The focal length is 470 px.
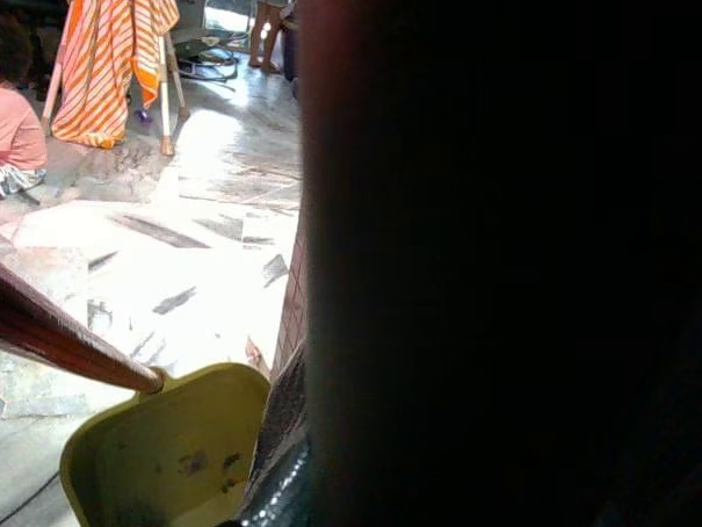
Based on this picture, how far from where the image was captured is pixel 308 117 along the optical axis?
0.065 meters

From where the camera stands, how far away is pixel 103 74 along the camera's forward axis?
1.843 meters

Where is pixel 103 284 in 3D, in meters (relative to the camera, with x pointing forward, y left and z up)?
(1.238, 0.648, -0.056)

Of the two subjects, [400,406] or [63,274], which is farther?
[63,274]

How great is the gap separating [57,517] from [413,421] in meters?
0.947

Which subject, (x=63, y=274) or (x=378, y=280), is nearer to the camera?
(x=378, y=280)

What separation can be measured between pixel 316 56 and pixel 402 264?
0.029m

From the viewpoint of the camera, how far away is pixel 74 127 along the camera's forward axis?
6.162 ft

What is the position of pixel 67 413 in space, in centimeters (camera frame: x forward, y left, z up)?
(91.9, 54.9, -29.2)

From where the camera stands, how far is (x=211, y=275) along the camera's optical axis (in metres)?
1.362

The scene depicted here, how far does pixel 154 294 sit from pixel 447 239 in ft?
4.270

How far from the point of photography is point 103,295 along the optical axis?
47.44 inches

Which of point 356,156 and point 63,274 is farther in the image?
point 63,274

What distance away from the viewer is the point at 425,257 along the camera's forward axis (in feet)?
0.204

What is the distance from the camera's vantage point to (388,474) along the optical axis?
0.218 feet

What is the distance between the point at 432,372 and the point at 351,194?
0.086 ft

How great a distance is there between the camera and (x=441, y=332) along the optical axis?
0.063 m

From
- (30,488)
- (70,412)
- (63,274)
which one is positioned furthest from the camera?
(63,274)

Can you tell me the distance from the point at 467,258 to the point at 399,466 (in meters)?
0.031

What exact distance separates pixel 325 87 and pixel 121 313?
1.245m

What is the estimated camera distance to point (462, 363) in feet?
0.206

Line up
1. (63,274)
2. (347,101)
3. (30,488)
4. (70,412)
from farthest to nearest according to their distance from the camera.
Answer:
1. (63,274)
2. (70,412)
3. (30,488)
4. (347,101)

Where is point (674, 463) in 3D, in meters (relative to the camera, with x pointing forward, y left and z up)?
(0.061, -0.042, -0.026)
